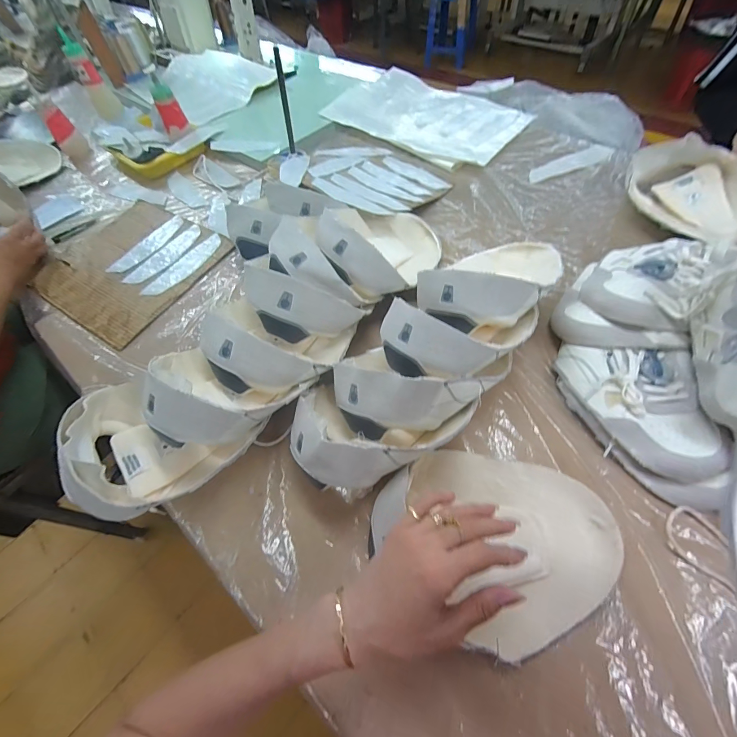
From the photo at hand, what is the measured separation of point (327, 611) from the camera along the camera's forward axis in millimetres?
264

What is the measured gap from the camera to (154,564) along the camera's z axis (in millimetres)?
1025

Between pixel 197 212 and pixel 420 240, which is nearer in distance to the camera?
pixel 420 240

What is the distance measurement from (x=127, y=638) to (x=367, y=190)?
1.28 meters

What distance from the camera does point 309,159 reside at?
0.73 meters

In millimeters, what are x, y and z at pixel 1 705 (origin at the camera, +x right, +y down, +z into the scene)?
(-910, 835, 878)

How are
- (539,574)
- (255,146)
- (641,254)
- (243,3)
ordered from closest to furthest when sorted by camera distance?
1. (539,574)
2. (641,254)
3. (255,146)
4. (243,3)

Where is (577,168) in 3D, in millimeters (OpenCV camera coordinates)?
(426, -408, 720)

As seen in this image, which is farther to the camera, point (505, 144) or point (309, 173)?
point (505, 144)

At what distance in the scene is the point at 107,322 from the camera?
1.917ft

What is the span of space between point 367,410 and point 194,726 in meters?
0.29

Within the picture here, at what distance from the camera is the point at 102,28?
3.285ft

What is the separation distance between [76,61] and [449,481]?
126.5 cm

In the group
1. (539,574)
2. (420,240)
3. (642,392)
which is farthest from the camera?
(420,240)

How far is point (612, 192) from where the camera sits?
2.206 feet

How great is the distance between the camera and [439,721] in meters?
0.31

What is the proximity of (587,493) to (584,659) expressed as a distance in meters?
0.15

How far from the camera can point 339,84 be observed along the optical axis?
91.7 cm

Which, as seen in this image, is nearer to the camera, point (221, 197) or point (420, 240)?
point (420, 240)

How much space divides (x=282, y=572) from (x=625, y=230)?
74.5 cm

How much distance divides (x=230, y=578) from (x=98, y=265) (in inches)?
24.41

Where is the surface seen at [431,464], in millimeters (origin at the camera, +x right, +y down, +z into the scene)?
(74, 112, 413)

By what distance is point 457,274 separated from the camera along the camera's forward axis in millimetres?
432
